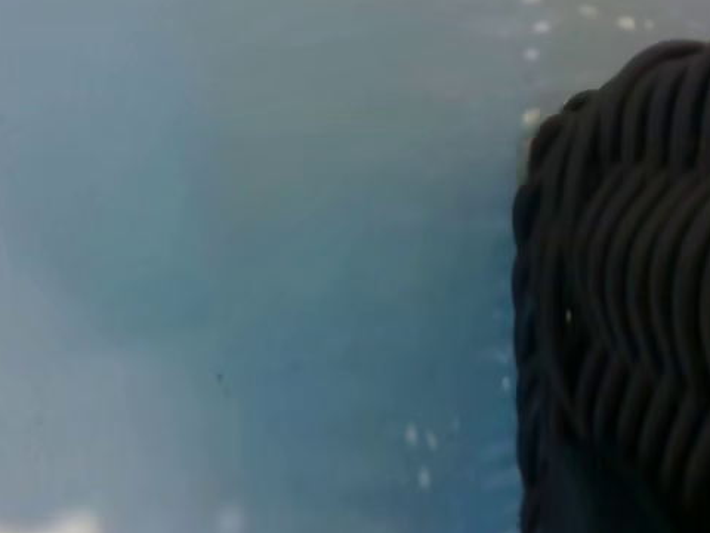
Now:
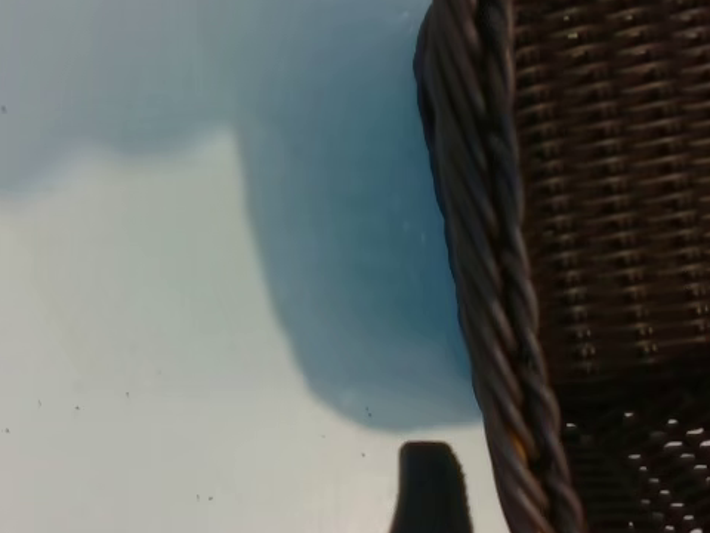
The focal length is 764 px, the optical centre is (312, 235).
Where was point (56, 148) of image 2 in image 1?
out of view
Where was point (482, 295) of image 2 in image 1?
moved
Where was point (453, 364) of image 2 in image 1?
out of view
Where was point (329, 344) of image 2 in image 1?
out of view
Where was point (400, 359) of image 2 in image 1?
out of view
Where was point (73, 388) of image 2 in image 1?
out of view
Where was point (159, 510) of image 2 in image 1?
out of view
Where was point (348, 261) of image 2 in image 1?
out of view
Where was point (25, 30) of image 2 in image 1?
out of view
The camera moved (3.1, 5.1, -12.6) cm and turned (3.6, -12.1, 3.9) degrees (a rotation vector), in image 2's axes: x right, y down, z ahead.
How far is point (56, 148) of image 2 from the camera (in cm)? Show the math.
Same point in image 1: out of view, so can't triangulate
Depth by eye ≈ 14.2 cm
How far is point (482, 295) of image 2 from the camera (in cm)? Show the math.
Same point in image 1: it moved, so can't triangulate
Depth by eye ≈ 10.9 cm
